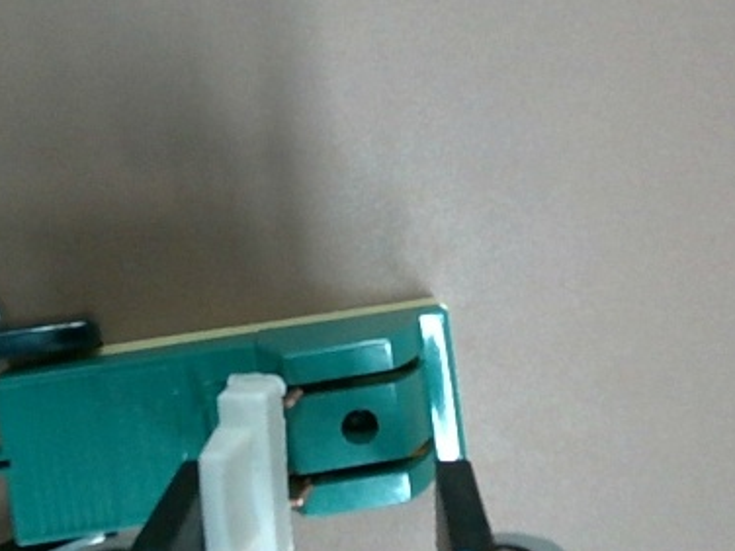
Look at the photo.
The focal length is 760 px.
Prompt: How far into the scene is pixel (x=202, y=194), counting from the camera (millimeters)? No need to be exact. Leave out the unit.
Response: 222

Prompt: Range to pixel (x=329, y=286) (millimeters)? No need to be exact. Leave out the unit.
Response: 227

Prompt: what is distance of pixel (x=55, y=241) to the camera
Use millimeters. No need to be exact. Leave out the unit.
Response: 219

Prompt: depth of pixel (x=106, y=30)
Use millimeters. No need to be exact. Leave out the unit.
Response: 216

